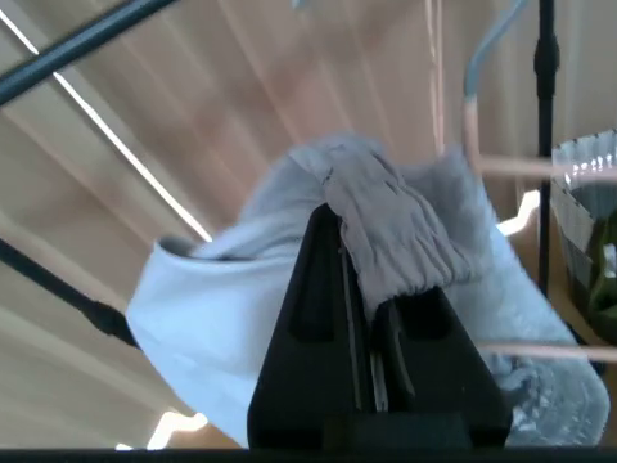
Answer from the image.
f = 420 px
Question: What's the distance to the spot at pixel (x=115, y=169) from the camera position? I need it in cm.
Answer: 72.0

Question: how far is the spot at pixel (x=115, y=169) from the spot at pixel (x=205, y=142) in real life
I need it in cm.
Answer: 15.8

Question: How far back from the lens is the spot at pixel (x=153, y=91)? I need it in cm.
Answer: 66.7

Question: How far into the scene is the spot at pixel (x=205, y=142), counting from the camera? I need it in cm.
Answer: 75.2

